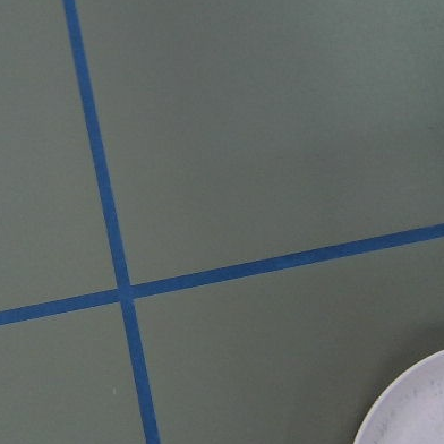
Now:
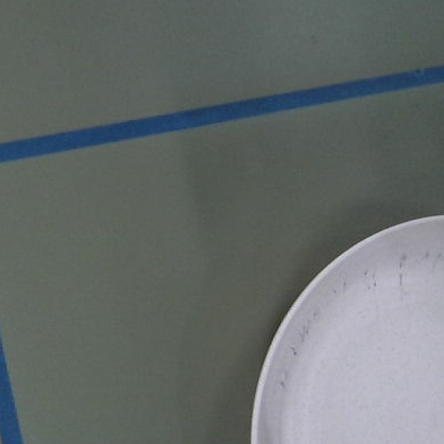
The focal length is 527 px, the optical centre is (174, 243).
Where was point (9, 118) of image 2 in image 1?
[163, 263]
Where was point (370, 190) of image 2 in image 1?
[433, 316]
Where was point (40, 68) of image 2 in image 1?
[184, 229]
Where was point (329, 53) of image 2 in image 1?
[394, 212]
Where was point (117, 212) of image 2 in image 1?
[237, 330]
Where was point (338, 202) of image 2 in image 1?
[407, 325]
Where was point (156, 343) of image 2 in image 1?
[266, 431]
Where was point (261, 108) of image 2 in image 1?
[343, 253]
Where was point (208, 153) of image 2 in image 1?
[304, 287]
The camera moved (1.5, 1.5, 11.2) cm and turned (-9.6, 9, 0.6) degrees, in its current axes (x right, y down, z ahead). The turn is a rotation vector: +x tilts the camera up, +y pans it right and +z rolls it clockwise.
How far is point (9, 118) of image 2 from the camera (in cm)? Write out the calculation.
Match in image 1: (163, 263)
Lens distortion: small
Corrected for the turn = (163, 263) rotated by (9.6, -9, -0.6) degrees = (78, 174)
Shift in x = 78 − 9 = 69 px
Pixels from centre = 78 − 174 = -96 px
Depth = (focal length × move right − pixels from centre × move ahead) / shift = (527 × 1.5 − (-96) × 11.2) / 69 = (790.5 − (-1075.2)) / 69 = 1865.7 / 69 = 27.0 cm
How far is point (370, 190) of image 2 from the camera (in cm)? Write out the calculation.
Match in image 1: (433, 316)
Lens distortion: small
Corrected for the turn = (433, 316) rotated by (9.6, -9, -0.6) degrees = (335, 223)
Shift in x = 335 − 370 = -35 px
Pixels from centre = 335 − 174 = 161 px
Depth = (focal length × move right − pixels from centre × move ahead) / shift = (527 × 1.5 − 161 × 11.2) / (-35) = (790.5 − 1803.2) / (-35) = -1012.7 / (-35) = 28.9 cm
